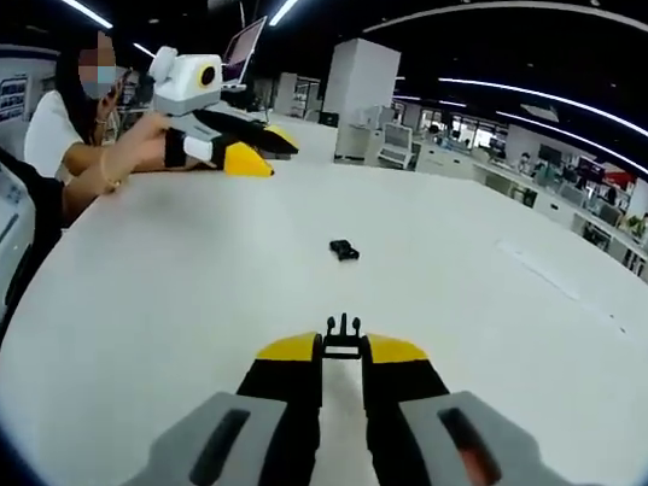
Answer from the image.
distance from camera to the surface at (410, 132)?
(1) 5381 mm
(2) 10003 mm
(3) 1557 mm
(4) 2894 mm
4
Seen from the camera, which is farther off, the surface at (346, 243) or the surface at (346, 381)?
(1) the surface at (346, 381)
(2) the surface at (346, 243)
2
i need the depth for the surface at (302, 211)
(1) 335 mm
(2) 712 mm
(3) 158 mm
1
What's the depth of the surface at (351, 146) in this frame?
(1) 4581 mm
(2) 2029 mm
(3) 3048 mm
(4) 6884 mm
1
